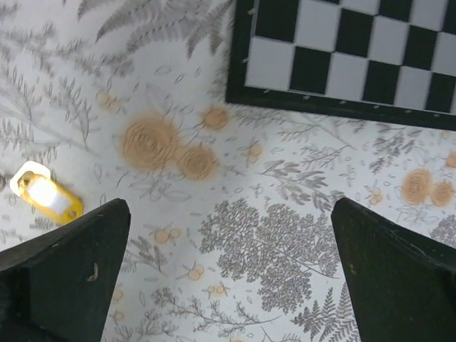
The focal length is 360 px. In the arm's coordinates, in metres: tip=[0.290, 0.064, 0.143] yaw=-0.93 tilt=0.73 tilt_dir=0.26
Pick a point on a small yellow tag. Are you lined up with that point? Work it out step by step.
Small yellow tag: at (54, 201)
Where the gripper would land, going straight down: (173, 148)
Offset right in the picture ~ -0.090 m
Offset up in the picture ~ -0.035 m
Picture right, in the arm's axes = (cos(yaw), sin(yaw)) = (cos(-0.93), sin(-0.93)) = (0.598, -0.802)
Picture up, in the arm's axes = (-sin(yaw), cos(yaw)) = (0.802, 0.598)
Move = offset right * picture right + offset up * picture up = -0.090 * (0.598, -0.802) + (-0.035) * (0.802, 0.598) = (-0.082, 0.051) m
Goal = tip + move = (0.290, 0.064) + (-0.082, 0.051) = (0.208, 0.115) m
Length of the move = sqrt((-0.082)**2 + 0.051**2) = 0.097 m
Lined up (within 0.02 m)? 0.097 >= 0.02, so no
